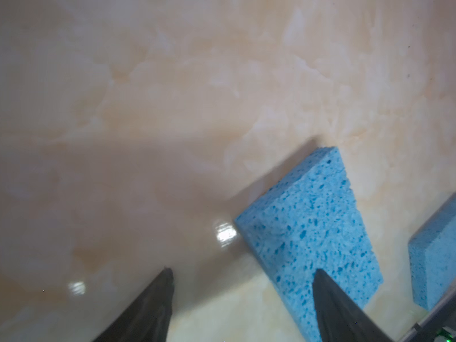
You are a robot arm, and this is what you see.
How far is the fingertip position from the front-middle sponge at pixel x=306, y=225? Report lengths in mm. 49 millimetres
